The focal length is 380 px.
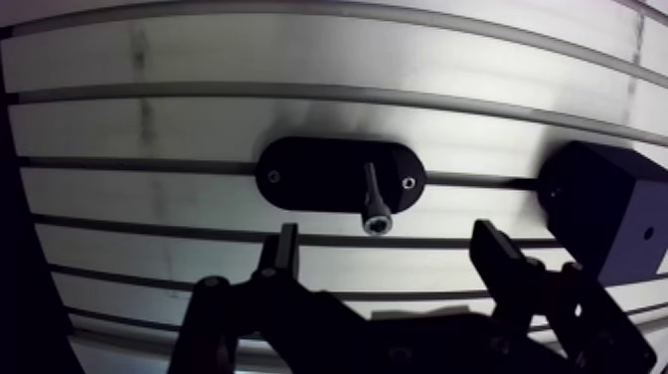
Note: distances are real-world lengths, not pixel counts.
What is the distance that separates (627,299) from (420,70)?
35.1 centimetres

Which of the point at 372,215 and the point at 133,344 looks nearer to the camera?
the point at 372,215

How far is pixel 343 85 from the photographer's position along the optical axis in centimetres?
21.6

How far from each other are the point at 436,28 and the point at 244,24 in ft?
0.364

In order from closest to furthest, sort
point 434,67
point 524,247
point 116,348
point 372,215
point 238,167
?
point 372,215 → point 434,67 → point 238,167 → point 524,247 → point 116,348

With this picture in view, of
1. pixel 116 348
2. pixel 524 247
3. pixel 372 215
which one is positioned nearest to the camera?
pixel 372 215

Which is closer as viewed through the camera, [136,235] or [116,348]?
[136,235]

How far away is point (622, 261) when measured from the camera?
0.190 meters

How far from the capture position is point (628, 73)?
0.210m

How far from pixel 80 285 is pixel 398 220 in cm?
27.2

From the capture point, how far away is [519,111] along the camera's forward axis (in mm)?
229

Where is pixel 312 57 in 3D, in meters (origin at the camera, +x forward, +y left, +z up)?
(0.208, 0.004, 0.076)

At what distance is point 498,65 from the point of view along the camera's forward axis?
0.686 ft

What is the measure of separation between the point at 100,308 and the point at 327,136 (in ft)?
0.824

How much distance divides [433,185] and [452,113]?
0.163ft

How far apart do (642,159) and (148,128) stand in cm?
35.2

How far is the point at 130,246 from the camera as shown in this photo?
261 millimetres

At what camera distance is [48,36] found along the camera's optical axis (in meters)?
0.192

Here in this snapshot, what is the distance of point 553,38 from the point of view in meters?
0.204

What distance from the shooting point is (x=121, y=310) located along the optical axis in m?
0.289

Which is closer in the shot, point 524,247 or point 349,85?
point 349,85

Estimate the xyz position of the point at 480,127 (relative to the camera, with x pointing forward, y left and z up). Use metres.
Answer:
(0.228, -0.103, 0.041)

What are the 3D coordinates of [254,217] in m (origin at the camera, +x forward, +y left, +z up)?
(0.251, 0.043, -0.018)
